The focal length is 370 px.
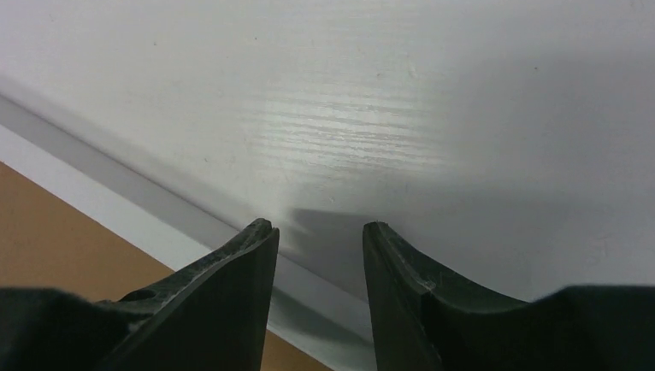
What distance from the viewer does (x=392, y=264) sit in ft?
0.32

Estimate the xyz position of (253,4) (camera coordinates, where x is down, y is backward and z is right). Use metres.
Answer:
(-0.075, -0.153, -0.031)

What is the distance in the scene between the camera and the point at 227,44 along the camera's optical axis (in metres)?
0.16

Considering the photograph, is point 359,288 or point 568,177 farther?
point 359,288

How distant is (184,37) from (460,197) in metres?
0.14

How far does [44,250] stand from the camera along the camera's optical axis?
19.7 cm

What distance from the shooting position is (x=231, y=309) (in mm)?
85

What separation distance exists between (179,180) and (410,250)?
0.12 metres

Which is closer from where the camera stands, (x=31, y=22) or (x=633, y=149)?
(x=633, y=149)

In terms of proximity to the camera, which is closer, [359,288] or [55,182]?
[359,288]

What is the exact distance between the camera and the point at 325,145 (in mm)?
151

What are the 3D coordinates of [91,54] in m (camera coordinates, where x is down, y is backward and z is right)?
(-0.066, -0.182, -0.118)

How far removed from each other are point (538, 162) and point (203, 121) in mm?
137

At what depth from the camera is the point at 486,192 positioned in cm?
13.5

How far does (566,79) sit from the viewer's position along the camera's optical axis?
0.12m

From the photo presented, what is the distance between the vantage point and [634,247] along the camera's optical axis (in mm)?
123

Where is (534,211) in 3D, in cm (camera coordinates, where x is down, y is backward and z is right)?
(0.9, -13.1, 7.3)

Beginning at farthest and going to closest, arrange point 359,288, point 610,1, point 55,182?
point 55,182, point 359,288, point 610,1

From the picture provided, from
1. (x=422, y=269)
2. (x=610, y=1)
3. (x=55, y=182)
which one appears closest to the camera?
(x=422, y=269)

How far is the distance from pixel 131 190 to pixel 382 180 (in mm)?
124

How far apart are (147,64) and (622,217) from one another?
201 mm

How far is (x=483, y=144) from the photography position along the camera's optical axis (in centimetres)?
13.3

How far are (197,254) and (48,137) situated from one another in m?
0.11
